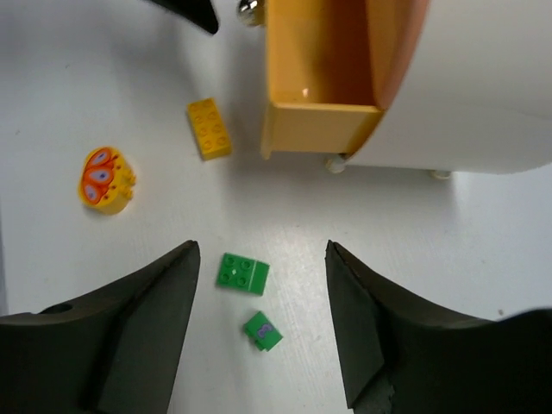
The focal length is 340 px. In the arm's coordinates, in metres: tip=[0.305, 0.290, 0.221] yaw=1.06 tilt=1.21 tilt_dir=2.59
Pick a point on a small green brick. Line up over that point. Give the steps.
Small green brick: pixel (242, 273)
Where the gripper would land: (246, 288)
Error right in the picture ≈ -0.005 m
Error up in the picture ≈ 0.015 m
Picture right, in the arm's axes = (cos(yaw), sin(yaw)) = (cos(1.06), sin(1.06)) = (0.489, 0.872)
Picture up, in the arm's axes = (-sin(yaw), cos(yaw)) = (-0.872, 0.489)
Move = error right × picture right + error up × picture up = -0.005 × (0.489, 0.872) + 0.015 × (-0.872, 0.489) = (-0.016, 0.003) m
Target = tip + move = (0.305, 0.290) + (-0.016, 0.003) = (0.289, 0.293) m
Distance to move = √((-0.016)² + 0.003²) = 0.016 m
Lined up before the move (within 0.02 m)? 0.016 < 0.02, so yes
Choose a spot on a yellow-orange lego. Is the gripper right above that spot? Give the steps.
Yellow-orange lego: pixel (211, 134)
Where the gripper would land: (246, 288)
Error right in the picture ≈ -0.044 m
Error up in the picture ≈ 0.161 m
Picture right, in the arm's axes = (cos(yaw), sin(yaw)) = (cos(1.06), sin(1.06)) = (0.489, 0.872)
Picture up, in the arm's axes = (-sin(yaw), cos(yaw)) = (-0.872, 0.489)
Move = error right × picture right + error up × picture up = -0.044 × (0.489, 0.872) + 0.161 × (-0.872, 0.489) = (-0.162, 0.040) m
Target = tip + move = (0.305, 0.290) + (-0.162, 0.040) = (0.143, 0.330) m
Distance to move = √((-0.162)² + 0.040²) = 0.167 m
Lined up (within 0.02 m)? 0.167 ≥ 0.02, so no
